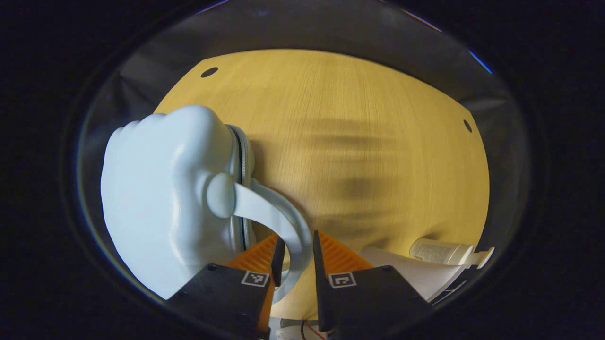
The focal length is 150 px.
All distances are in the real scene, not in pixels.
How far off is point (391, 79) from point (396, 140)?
22.4cm

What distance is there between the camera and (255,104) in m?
0.230

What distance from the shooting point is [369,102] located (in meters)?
0.240

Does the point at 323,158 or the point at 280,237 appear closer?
the point at 280,237

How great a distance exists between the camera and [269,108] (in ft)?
0.748

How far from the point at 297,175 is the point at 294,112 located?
0.385ft

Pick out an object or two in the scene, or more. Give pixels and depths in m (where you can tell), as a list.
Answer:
- white skin care bottle (439, 251)
- white sheet (416, 276)
- pale blue hard-shell suitcase (160, 198)
- wooden table (359, 141): 0.219 m

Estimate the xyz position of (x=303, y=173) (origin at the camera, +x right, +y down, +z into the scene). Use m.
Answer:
(0.001, 0.002, 0.205)

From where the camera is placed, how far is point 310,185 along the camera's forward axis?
201 millimetres

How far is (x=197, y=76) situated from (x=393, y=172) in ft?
1.757

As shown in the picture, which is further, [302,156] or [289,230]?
[302,156]

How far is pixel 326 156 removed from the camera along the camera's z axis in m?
0.212

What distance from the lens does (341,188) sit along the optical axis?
202 mm

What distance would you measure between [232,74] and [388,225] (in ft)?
1.513

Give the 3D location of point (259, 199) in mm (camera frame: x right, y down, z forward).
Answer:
(-33, 24, 112)

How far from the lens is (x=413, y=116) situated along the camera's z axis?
23.8 cm

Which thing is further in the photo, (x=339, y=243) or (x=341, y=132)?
(x=341, y=132)

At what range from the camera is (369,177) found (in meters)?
0.206
